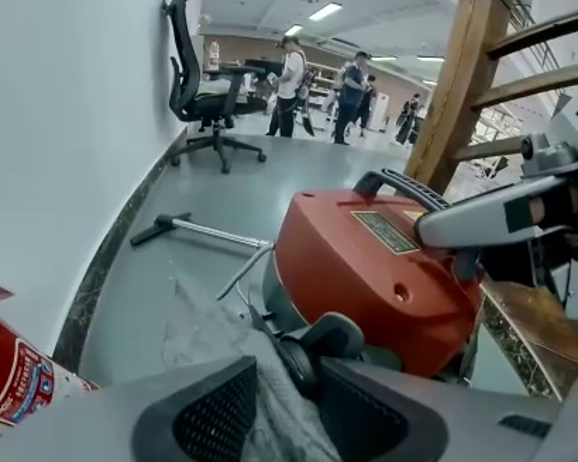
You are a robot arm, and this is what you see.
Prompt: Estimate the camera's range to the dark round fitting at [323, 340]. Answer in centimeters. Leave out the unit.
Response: 10.8

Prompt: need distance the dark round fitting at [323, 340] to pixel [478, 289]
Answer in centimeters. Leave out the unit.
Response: 14.3

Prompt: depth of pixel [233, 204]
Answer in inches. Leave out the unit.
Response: 41.2

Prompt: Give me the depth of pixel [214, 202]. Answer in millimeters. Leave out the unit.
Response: 1041

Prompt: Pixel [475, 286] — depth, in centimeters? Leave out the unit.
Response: 13.7

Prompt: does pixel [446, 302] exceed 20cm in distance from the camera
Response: No.

